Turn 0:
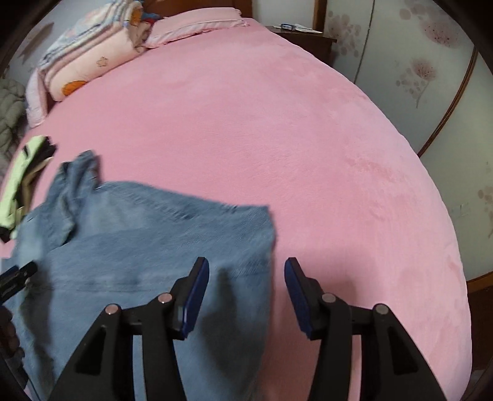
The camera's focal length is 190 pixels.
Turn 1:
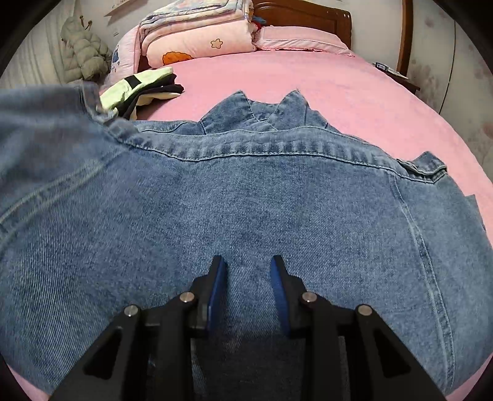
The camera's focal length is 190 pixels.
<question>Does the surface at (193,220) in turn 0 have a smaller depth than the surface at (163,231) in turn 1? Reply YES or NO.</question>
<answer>NO</answer>
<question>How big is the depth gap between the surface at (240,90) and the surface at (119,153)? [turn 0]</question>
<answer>about 2.2 in</answer>
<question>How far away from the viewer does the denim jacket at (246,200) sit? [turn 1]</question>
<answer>about 5.3 in</answer>
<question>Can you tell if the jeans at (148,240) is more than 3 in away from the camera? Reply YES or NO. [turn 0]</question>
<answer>YES</answer>
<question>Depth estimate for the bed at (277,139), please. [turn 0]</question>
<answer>about 9.2 in</answer>
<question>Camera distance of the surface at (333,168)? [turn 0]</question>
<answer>about 8.1 in</answer>
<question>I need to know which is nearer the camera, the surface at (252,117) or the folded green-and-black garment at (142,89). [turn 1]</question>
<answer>the surface at (252,117)</answer>
